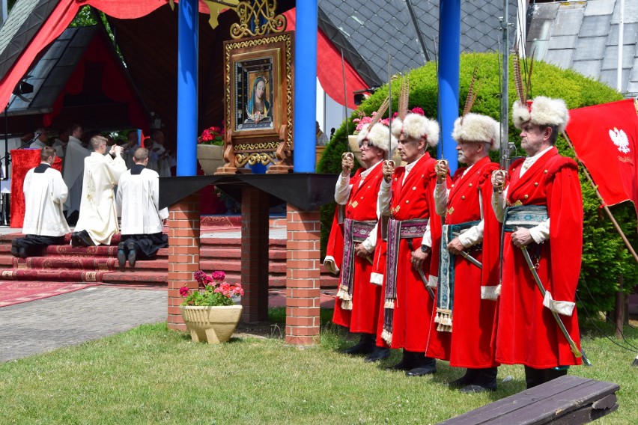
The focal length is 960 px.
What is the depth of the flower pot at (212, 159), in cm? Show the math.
Endpoints: (210, 144), (210, 175)
Physical size: about 30.7 cm
Size in pixels = 175 - 144 = 31 px
Depth = focal length * physical size / size in pixels = 960 * 30.7 / 31 = 950.7 cm
